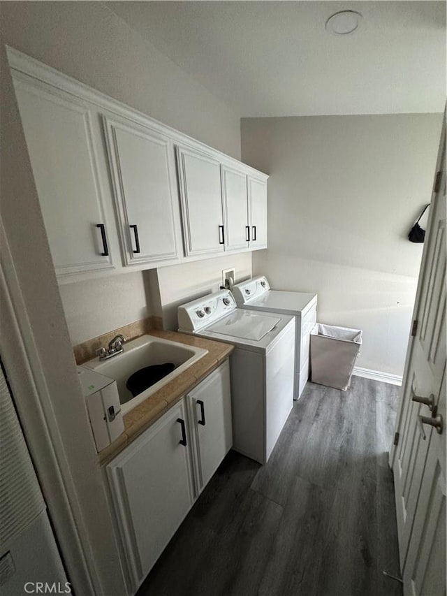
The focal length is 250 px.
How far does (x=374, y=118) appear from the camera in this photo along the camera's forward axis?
2.11 meters

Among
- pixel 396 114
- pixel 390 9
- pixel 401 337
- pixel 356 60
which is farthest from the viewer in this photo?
pixel 401 337

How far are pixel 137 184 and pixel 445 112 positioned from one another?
1.45 m

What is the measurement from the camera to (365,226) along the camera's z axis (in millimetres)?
2348

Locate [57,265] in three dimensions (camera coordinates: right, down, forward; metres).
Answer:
(-0.65, -0.13, 0.97)

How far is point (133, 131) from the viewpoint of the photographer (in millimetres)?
1203

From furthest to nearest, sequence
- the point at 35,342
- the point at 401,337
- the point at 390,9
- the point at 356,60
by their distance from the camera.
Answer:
1. the point at 401,337
2. the point at 356,60
3. the point at 390,9
4. the point at 35,342

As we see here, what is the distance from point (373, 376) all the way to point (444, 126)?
2.29 meters

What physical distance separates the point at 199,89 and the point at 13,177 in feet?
6.45

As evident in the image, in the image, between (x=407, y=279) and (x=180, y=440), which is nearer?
(x=180, y=440)

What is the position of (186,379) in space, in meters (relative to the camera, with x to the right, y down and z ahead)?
(-0.18, 0.41, 1.22)

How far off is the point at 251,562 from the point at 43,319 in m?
1.54

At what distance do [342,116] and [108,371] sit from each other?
2.77m

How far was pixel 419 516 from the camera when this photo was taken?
0.96m

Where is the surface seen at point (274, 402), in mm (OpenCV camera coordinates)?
(358, 736, 1744)

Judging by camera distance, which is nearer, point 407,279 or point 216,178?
point 216,178

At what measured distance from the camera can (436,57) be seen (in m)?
1.37

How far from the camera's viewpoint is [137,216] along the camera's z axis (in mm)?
1271

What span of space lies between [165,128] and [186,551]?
7.38 ft

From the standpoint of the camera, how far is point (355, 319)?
260 centimetres

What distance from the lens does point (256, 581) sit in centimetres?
117

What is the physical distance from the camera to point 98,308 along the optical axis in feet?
4.85

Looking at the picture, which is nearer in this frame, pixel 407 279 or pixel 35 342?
pixel 35 342
